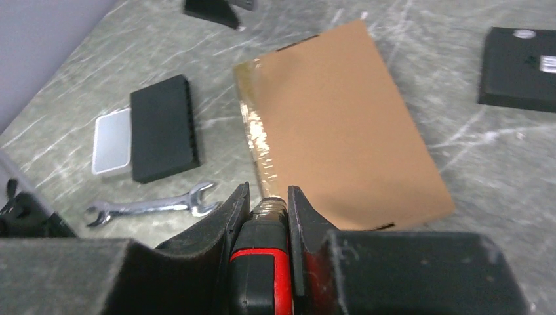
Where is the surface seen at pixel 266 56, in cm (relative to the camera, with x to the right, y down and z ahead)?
(-2.3, -13.5, 38.4)

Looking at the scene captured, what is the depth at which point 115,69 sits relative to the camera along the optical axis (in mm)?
541

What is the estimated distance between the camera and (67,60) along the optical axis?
58.6cm

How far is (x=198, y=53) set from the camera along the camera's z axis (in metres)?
0.504

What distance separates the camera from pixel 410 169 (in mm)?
293

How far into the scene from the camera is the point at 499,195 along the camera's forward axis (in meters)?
0.321

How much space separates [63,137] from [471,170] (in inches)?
25.74

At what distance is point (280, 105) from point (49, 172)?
443 millimetres

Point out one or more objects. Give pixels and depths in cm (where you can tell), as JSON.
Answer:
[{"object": "wrench", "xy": [154, 205], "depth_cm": 41.8}, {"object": "dark slab", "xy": [164, 128], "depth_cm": 43.5}, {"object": "red-and-black cutter", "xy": [262, 269], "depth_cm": 7.5}, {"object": "express box", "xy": [341, 131], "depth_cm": 32.4}, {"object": "label", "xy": [549, 64]}, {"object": "silver tin", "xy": [113, 140], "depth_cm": 45.6}]

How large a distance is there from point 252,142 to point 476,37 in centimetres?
34.3

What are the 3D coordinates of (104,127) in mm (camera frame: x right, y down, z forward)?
(-297, -48, 470)

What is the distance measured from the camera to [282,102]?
0.354 metres

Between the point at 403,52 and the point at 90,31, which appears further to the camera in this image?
the point at 90,31

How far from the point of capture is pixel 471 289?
0.030 meters

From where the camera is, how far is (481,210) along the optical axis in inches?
12.63

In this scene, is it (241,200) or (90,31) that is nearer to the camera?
(241,200)

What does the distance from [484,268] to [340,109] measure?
12.31 inches

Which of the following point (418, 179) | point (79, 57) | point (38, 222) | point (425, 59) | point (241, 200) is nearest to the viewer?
point (241, 200)
